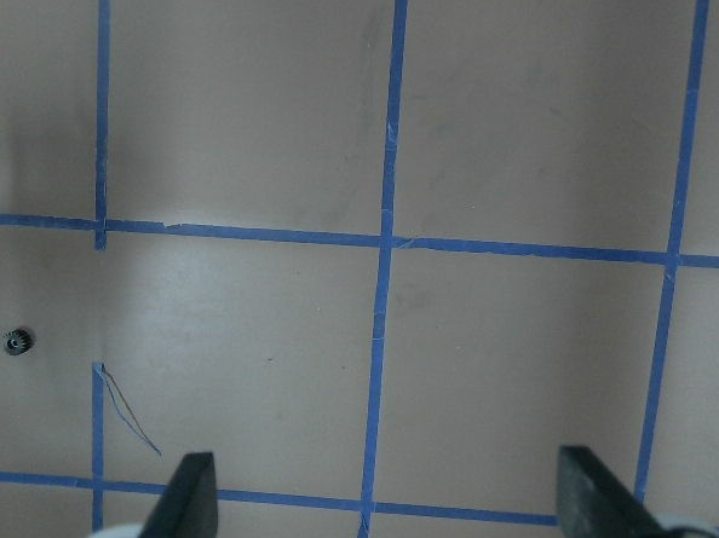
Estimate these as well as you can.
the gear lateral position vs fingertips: 11.7in to the left
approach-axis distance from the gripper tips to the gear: 12.9in
